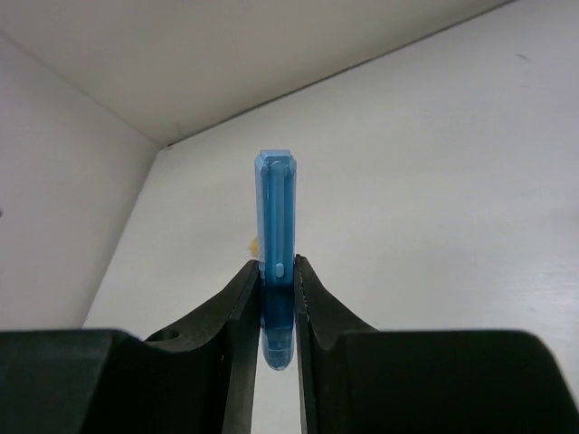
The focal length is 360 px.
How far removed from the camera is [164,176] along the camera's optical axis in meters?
0.866

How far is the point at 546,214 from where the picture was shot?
0.344 metres

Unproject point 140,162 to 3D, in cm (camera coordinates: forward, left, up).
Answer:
(96.6, 40.8, 15.5)

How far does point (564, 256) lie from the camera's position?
1.046 ft

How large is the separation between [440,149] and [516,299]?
206 mm

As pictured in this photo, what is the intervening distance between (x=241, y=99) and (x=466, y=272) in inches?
24.31

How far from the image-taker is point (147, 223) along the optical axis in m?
0.796

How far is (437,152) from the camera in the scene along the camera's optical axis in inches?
17.78

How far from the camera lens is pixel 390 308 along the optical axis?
0.387m

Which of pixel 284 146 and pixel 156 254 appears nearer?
pixel 284 146

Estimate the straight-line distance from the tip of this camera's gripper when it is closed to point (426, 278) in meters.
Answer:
0.279

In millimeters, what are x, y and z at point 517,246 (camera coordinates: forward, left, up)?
(346, -220, -26)

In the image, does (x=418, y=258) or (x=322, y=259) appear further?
(x=322, y=259)

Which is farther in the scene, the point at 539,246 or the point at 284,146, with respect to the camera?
the point at 284,146

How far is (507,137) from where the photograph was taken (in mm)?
406

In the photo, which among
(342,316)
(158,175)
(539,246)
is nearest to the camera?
(342,316)

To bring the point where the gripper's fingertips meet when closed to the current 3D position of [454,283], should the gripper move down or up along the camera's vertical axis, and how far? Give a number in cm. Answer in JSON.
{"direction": "down", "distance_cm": 4.6}

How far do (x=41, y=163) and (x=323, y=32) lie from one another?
2.134ft

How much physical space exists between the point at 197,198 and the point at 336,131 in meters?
0.316

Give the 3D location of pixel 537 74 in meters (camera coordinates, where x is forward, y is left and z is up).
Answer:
(0.424, -0.296, 0.174)

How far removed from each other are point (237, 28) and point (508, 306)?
613 millimetres

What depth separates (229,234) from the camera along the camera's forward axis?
23.94 inches

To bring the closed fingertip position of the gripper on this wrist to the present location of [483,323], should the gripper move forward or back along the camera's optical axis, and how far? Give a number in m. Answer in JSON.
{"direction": "forward", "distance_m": 0.179}

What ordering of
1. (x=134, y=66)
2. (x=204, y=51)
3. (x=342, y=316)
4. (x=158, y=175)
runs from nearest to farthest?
(x=342, y=316)
(x=204, y=51)
(x=134, y=66)
(x=158, y=175)

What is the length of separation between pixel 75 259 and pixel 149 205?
19.8 cm

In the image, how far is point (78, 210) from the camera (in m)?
0.812

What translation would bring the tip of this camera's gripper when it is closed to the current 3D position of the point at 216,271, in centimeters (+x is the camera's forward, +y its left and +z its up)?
(43.1, 11.6, -6.5)
